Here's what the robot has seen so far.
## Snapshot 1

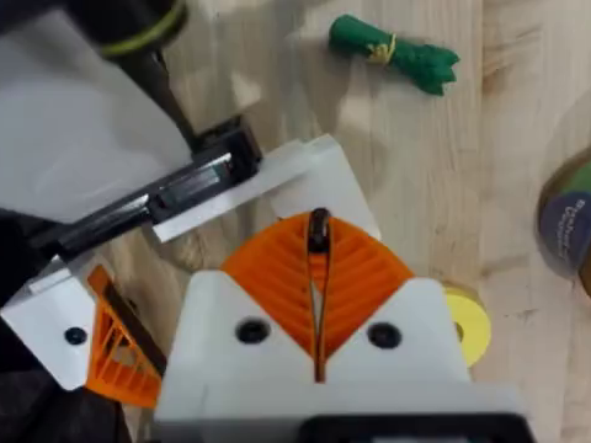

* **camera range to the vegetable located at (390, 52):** 326 millimetres.
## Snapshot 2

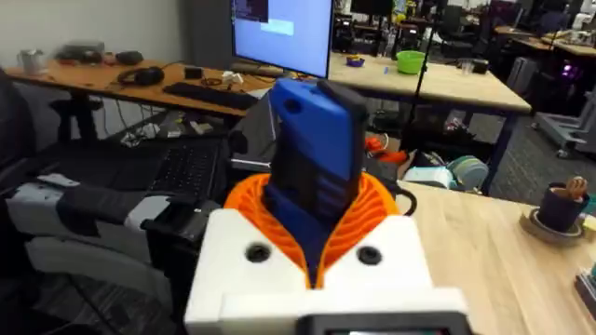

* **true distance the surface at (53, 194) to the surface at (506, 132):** 2546 millimetres.
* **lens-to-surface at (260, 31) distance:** 1716 millimetres.
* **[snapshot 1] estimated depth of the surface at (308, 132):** 367 millimetres.
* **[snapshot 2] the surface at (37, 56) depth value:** 1739 millimetres.
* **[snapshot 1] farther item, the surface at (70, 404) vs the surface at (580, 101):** The surface at (580, 101).
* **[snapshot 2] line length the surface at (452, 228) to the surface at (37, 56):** 2069 millimetres.
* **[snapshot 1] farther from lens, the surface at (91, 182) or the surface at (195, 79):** The surface at (195, 79).
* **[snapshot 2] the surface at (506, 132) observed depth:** 2303 millimetres.
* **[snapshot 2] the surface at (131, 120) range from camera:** 3008 millimetres.
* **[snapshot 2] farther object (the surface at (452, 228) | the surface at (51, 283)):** The surface at (51, 283).
